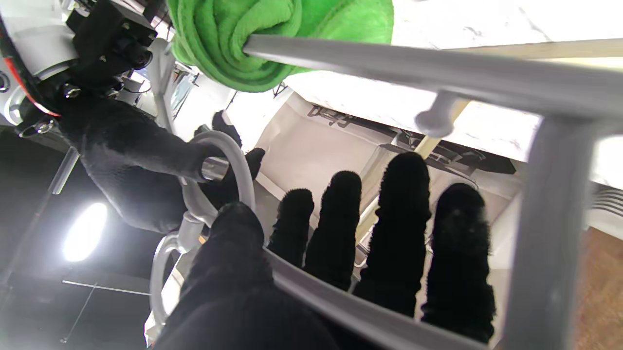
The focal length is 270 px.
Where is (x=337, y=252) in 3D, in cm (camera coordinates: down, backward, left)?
(2.9, -11.6, -1.4)

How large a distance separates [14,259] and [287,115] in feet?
9.38

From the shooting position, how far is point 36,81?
172 mm

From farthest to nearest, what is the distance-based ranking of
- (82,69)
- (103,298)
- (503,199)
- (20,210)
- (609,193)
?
(103,298), (20,210), (503,199), (609,193), (82,69)

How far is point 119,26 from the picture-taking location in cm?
16.8

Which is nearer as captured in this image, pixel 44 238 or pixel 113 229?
pixel 44 238

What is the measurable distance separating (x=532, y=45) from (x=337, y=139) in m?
0.58

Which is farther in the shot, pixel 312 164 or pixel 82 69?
pixel 312 164

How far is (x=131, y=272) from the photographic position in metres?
2.83

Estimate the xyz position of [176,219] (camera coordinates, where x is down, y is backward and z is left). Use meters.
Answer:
(0.023, -0.181, 0.088)

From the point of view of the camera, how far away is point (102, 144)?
166 mm

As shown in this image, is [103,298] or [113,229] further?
[113,229]

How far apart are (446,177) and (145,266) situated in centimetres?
329.7

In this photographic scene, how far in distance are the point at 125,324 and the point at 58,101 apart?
128.09 inches

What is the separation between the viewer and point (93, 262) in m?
2.63

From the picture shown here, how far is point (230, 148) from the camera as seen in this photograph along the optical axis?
0.15m

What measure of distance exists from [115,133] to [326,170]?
2.054ft

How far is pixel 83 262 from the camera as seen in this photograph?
2571mm

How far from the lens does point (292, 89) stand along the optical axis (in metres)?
0.91

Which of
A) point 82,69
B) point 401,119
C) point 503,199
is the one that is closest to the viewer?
point 82,69

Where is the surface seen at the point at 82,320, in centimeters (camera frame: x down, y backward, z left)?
(124.4, -241.9, 206.9)

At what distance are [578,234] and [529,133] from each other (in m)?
0.37

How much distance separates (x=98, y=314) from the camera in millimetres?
2512
